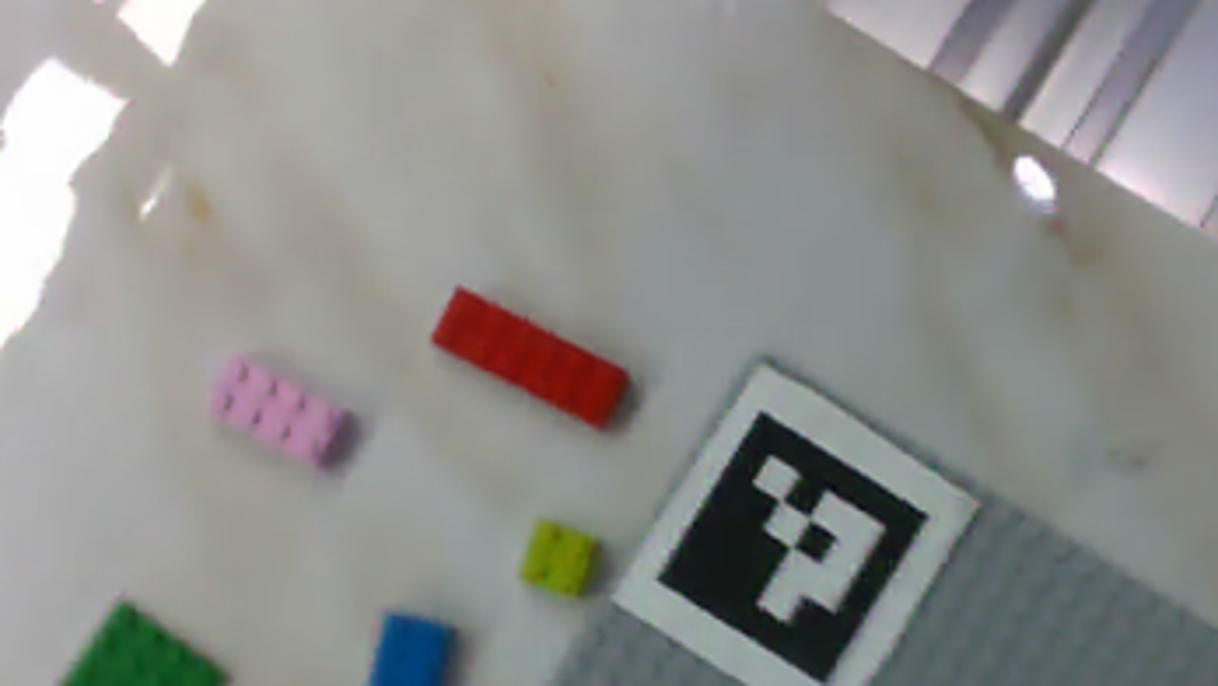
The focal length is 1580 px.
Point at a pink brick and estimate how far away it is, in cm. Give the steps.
Location: (264, 407)
Edge pixels: (217, 382), (333, 440)
Apparent span = sqrt((333 - 217)^2 + (440 - 382)^2) = 130 px
Actual span: about 3.2 cm
Depth = focal length * actual span / apparent span = 1580 * 3.2 / 130 = 38.9 cm
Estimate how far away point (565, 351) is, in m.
0.394
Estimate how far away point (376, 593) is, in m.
0.400
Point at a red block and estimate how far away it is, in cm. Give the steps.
Location: (481, 337)
Edge pixels: (446, 316), (619, 402)
Apparent span = sqrt((619 - 446)^2 + (402 - 316)^2) = 193 px
Actual span: about 4.8 cm
Depth = focal length * actual span / apparent span = 1580 * 4.8 / 193 = 39.3 cm
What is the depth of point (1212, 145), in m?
0.408
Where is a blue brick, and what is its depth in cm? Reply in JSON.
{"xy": [411, 645], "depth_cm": 39.2}
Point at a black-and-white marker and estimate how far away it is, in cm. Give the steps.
Location: (785, 568)
Edge pixels: (722, 666), (870, 432)
Apparent span = sqrt((870 - 722)^2 + (666 - 432)^2) = 277 px
Actual span: about 7.0 cm
Depth = focal length * actual span / apparent span = 1580 * 7.0 / 277 = 39.9 cm
